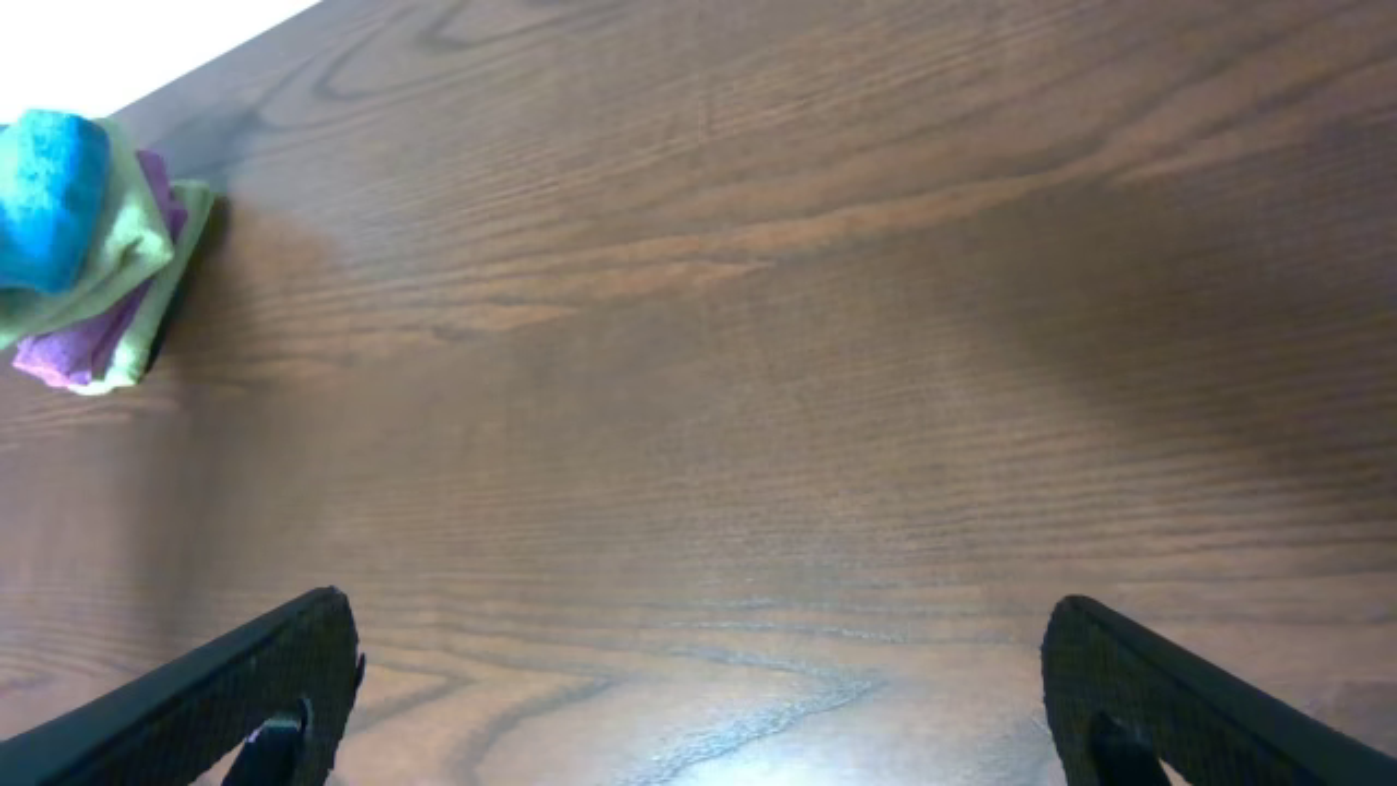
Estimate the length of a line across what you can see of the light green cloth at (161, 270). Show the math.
Physical size ≈ 18.1 cm
Opposite edges: (100, 394), (204, 185)
Apparent size = √((204 − 100)² + (394 − 185)²) = 233 px
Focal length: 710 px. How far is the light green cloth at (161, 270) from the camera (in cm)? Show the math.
Depth = focal length × physical size / apparent size = 710 × 18.1 / 233 = 55.2 cm
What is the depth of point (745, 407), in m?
0.314
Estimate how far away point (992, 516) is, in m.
0.259
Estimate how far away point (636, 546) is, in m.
0.317
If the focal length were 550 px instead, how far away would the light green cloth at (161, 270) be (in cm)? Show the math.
Depth = focal length × physical size / apparent size = 550 × 18.1 / 233 = 42.7 cm
